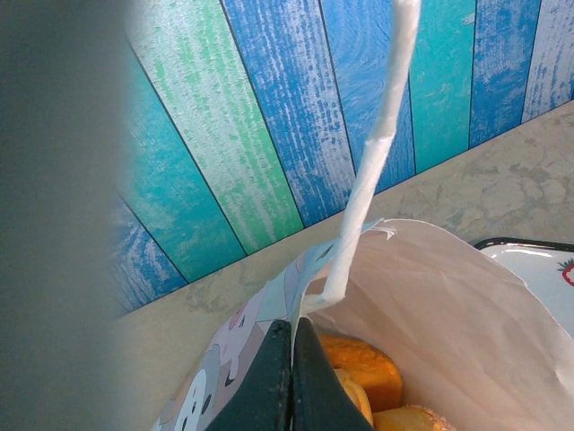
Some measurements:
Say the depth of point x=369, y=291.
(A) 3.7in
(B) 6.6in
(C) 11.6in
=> (B)
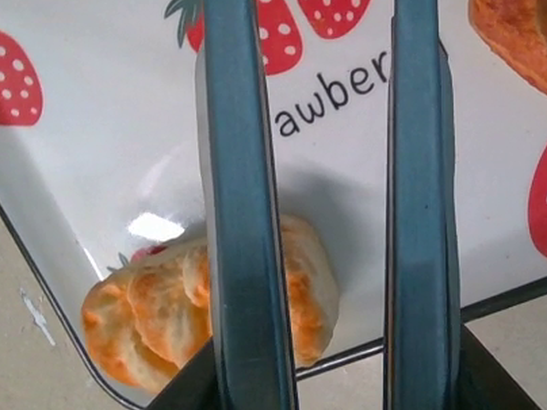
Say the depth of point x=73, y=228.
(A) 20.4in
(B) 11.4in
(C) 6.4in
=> (B)
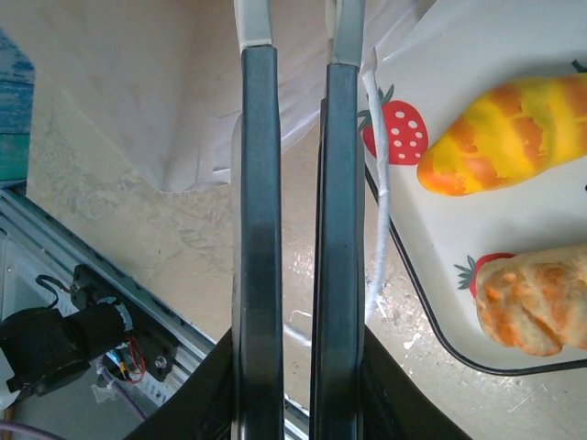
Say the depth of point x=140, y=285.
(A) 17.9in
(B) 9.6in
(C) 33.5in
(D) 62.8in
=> (A)
